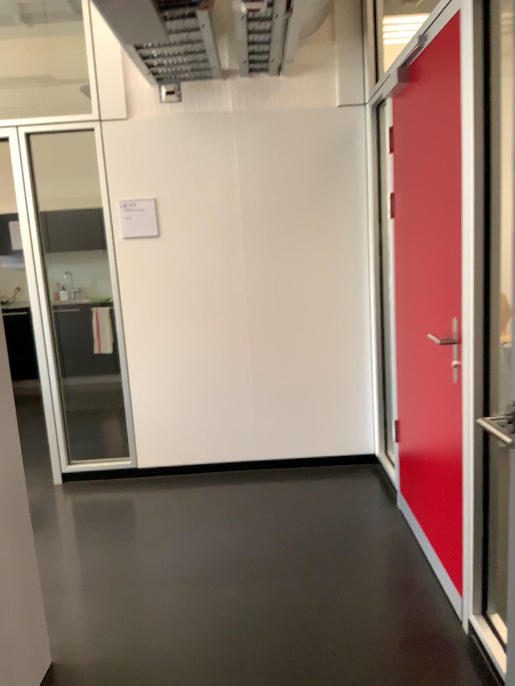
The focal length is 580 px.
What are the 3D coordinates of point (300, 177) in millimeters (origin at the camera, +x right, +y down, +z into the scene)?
(242, -948, 3324)

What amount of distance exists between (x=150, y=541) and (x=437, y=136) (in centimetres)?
220

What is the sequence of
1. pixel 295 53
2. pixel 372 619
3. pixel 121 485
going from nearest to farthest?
pixel 372 619 → pixel 295 53 → pixel 121 485

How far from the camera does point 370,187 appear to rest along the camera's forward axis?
10.9ft

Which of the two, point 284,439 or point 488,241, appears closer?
point 488,241

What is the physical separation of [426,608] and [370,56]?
2752mm

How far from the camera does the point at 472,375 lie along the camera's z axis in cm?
188

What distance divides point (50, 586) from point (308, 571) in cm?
112

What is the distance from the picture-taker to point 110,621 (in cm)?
223

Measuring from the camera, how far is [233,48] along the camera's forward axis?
3.18 meters

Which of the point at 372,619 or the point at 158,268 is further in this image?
the point at 158,268

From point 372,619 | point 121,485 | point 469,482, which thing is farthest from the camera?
point 121,485

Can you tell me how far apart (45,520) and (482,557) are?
2272 mm

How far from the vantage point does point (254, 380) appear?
11.6ft

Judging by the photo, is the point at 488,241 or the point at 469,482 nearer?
the point at 488,241

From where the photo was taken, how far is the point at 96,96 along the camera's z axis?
3225 mm

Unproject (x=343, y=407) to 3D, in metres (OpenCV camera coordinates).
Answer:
(0.52, 0.41, 3.56)

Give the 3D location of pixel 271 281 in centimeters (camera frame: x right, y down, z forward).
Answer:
(7, -35, 342)

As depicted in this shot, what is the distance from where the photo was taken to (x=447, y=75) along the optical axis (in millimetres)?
1871

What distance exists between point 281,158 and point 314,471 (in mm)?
1879

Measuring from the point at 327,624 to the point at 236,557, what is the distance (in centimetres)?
61

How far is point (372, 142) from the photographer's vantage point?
3.23m

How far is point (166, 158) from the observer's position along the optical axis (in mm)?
3291
